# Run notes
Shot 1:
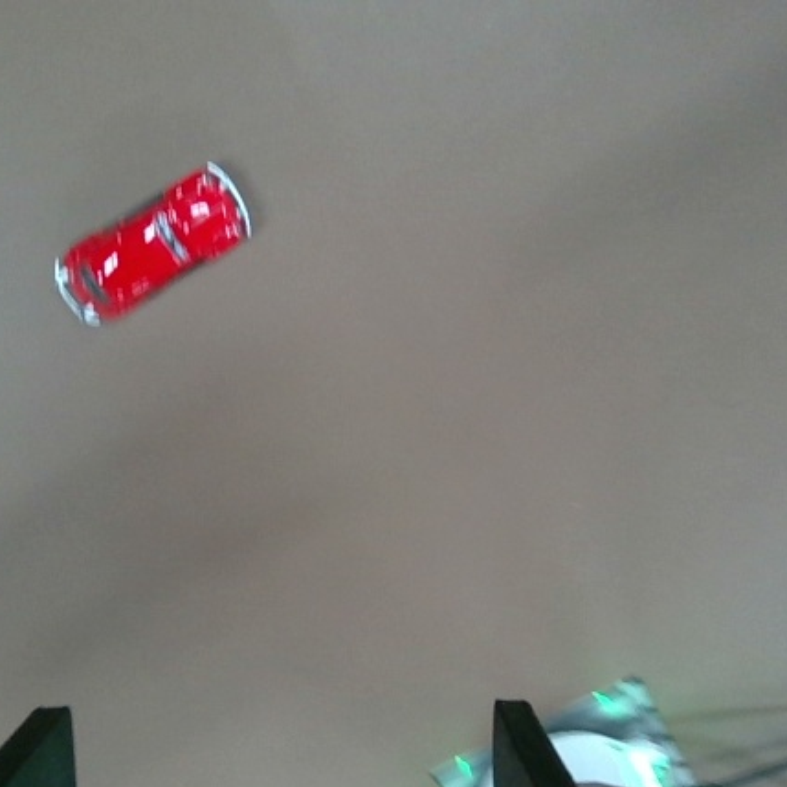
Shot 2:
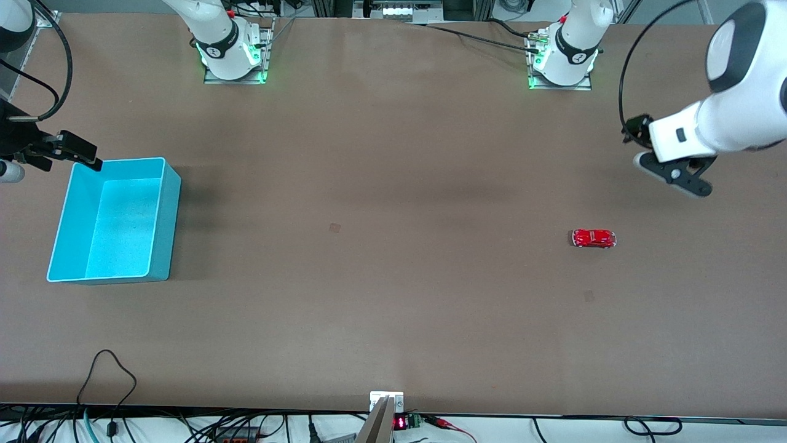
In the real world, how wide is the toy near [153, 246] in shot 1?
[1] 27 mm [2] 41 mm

[2] 41 mm

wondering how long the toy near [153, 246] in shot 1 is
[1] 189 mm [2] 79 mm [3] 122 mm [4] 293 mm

[3] 122 mm

